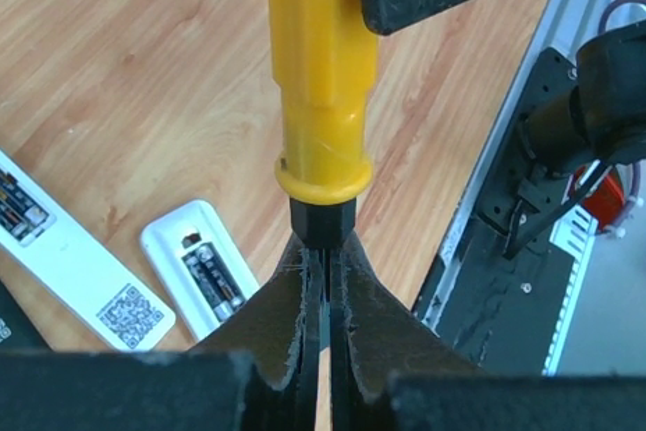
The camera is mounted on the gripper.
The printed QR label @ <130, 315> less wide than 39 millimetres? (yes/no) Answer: yes
